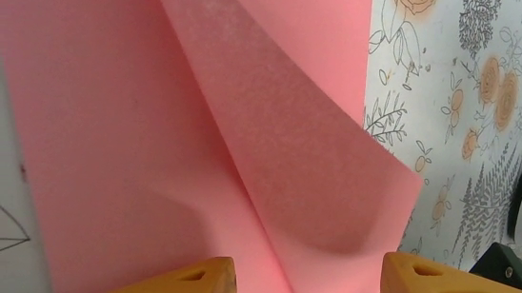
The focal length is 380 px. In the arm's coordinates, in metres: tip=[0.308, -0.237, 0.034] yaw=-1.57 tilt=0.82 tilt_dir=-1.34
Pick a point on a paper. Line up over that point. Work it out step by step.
Paper: pixel (138, 183)
Spot straight below the gripper: (249, 238)
Offset right in the picture: about -0.028 m
Offset up in the picture: about 0.027 m
Picture right, in the arm's axes = (cos(yaw), sin(yaw)) = (cos(-1.57), sin(-1.57)) = (0.001, -1.000)
Picture up, in the arm's axes = (-sin(yaw), cos(yaw)) = (1.000, 0.001)
Move = offset right * picture right + offset up * picture up = -0.028 * (0.001, -1.000) + 0.027 * (1.000, 0.001) = (0.027, 0.028) m
Target = tip + move = (0.308, -0.237) + (0.027, 0.028) = (0.335, -0.209) m
Length of the move = sqrt(0.027^2 + 0.028^2) = 0.039 m
Lined up before moving (within 0.02 m)? 0.039 >= 0.02, so no
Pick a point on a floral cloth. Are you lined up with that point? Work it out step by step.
Floral cloth: pixel (488, 48)
Spot straight below the gripper: (249, 238)
Offset right in the picture: about 0.167 m
Offset up in the picture: about 0.045 m
Picture right, in the arm's axes = (cos(yaw), sin(yaw)) = (cos(-1.57), sin(-1.57)) = (0.001, -1.000)
Picture up, in the arm's axes = (-sin(yaw), cos(yaw)) = (1.000, 0.001)
Move = offset right * picture right + offset up * picture up = 0.167 * (0.001, -1.000) + 0.045 * (1.000, 0.001) = (0.045, -0.167) m
Target = tip + move = (0.308, -0.237) + (0.045, -0.167) = (0.353, -0.404) m
Length of the move = sqrt(0.045^2 + (-0.167)^2) = 0.173 m
Lined up (within 0.02 m)? 0.173 >= 0.02, so no
